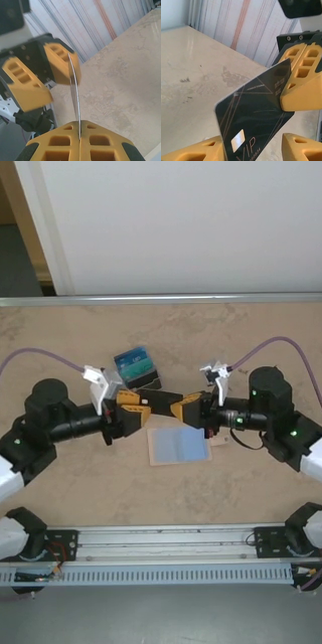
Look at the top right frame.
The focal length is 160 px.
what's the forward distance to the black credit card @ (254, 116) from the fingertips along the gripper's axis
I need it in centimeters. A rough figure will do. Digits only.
1
